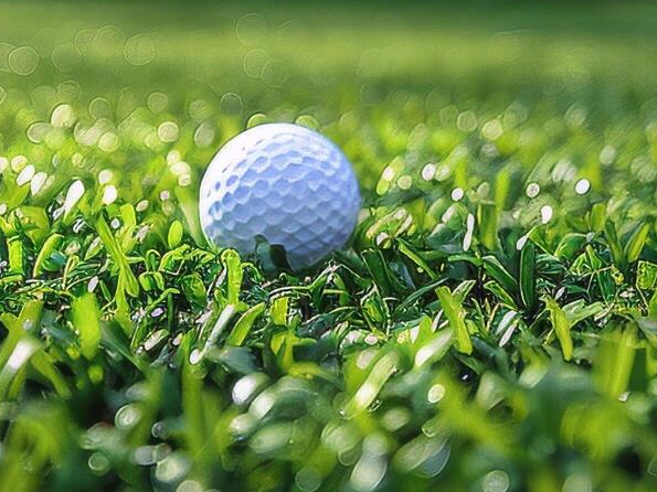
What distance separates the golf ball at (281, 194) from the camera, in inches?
14.0 inches.
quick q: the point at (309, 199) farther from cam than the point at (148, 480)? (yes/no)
Yes.
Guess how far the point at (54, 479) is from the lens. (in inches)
9.4 inches.
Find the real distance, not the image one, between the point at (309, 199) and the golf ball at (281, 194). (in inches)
0.3 inches.
